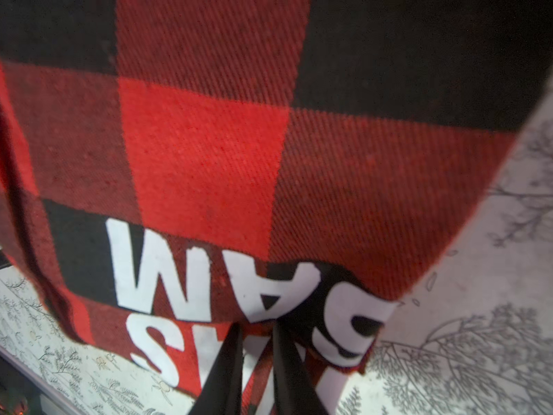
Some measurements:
In this image, the depth of pixel (148, 138) is roughly 61 millimetres.
In this image, the depth of pixel (134, 319) is roughly 97 millimetres.
In this image, the depth of pixel (20, 393) is roughly 215 millimetres.
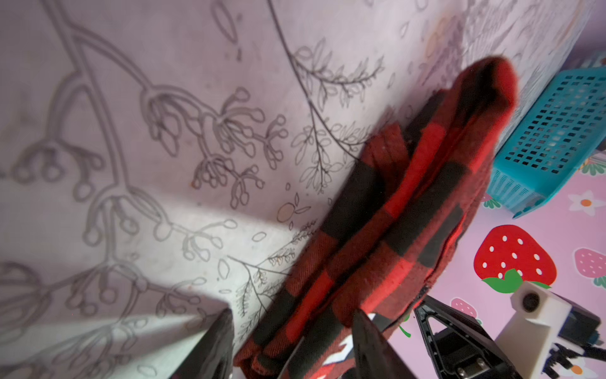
In this image, the depth of pixel (122, 326) is roughly 61 millimetres.
In this image, the depth of pixel (394, 259) is roughly 89 millimetres.
In this image, the depth of pixel (288, 322) is roughly 112 millimetres.
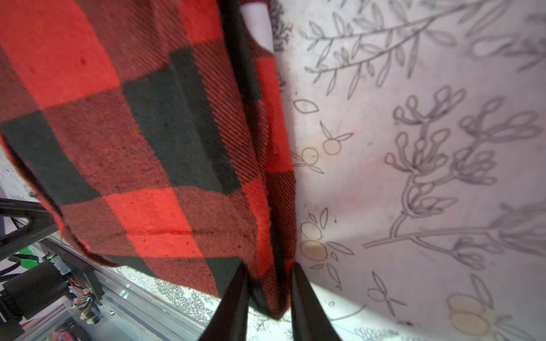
In this image, the depth of pixel (43, 167) is roughly 100 millimetres.
In this image, the depth of pixel (99, 65) is roughly 66 millimetres.
In this image, the depth of pixel (396, 31) is roughly 52 millimetres.
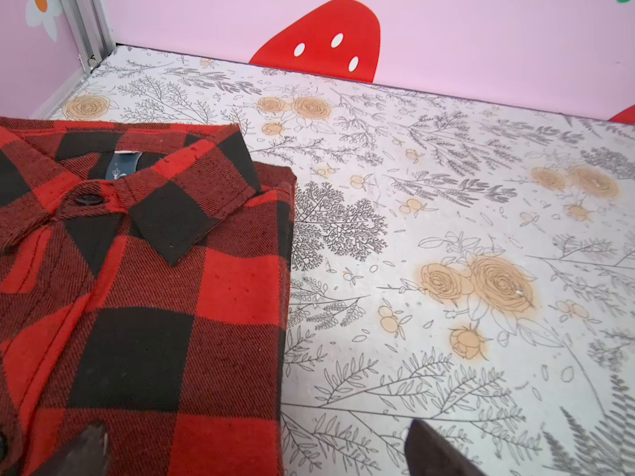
In this image, the depth of pixel (73, 194) is roughly 134 millimetres.
In this image, the depth of pixel (151, 396) is roughly 99 millimetres.
In this image, the depth of pixel (576, 460) is roughly 157 millimetres.
